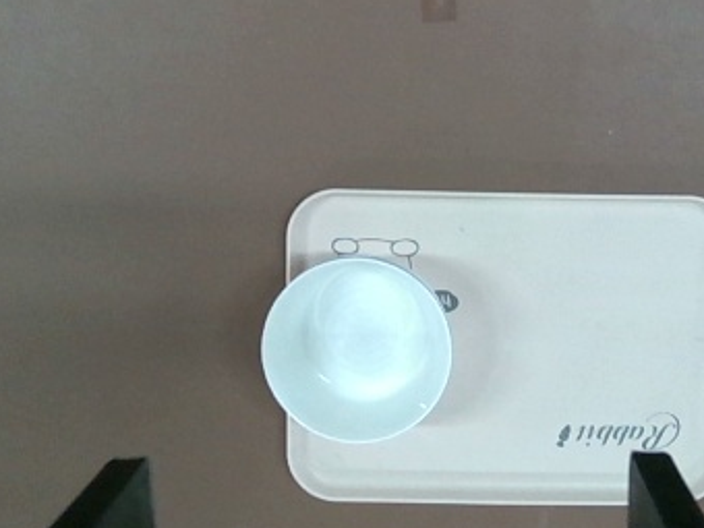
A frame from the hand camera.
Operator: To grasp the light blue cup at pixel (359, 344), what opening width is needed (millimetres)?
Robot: 119
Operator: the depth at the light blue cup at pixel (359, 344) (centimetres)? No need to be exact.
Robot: 54
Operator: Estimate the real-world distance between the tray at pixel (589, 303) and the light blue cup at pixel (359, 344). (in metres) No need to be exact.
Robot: 0.16
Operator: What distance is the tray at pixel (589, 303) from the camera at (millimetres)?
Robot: 557
